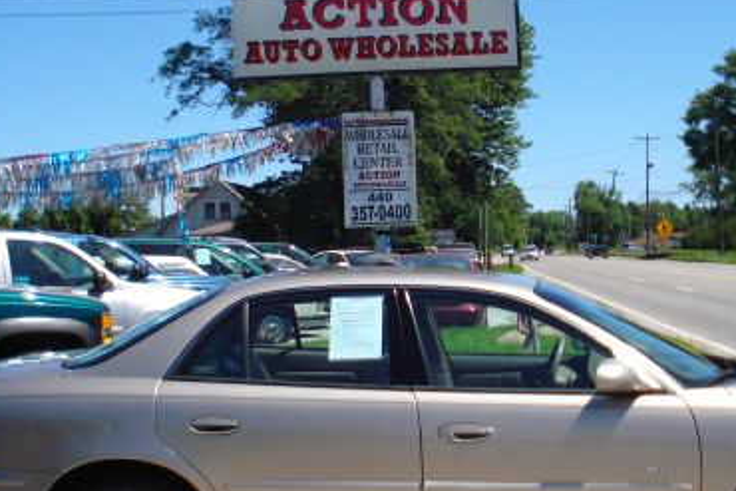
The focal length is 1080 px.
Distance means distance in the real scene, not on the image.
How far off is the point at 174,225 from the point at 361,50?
23.7 m

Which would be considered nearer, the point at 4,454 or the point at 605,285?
the point at 4,454

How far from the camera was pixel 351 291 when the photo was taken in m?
5.04

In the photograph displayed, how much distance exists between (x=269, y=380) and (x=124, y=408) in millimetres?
643

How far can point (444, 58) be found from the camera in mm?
15480

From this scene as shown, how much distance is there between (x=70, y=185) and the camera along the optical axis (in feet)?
54.0

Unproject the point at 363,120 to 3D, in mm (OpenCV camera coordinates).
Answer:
(-62, -1614, 13863)

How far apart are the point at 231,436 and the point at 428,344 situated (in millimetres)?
959

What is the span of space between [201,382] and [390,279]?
0.98m

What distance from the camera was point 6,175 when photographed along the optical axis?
1629 centimetres

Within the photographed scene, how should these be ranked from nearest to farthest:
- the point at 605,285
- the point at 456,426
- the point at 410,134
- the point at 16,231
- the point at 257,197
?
1. the point at 456,426
2. the point at 16,231
3. the point at 410,134
4. the point at 605,285
5. the point at 257,197

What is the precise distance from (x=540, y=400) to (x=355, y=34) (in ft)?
37.9

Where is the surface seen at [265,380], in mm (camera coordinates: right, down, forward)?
(-458, 606, 4901)

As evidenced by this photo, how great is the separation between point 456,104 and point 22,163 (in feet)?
94.9

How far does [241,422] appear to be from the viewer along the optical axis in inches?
187

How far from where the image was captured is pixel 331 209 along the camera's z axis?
46517 mm

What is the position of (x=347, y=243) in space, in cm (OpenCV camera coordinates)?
(-91, -10, 4776)

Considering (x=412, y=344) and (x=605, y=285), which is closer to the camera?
(x=412, y=344)

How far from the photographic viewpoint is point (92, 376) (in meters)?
5.01

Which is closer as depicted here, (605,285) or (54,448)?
(54,448)

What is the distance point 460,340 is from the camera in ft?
17.5

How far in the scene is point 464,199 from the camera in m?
52.2

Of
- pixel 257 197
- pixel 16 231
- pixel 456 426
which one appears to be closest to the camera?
pixel 456 426
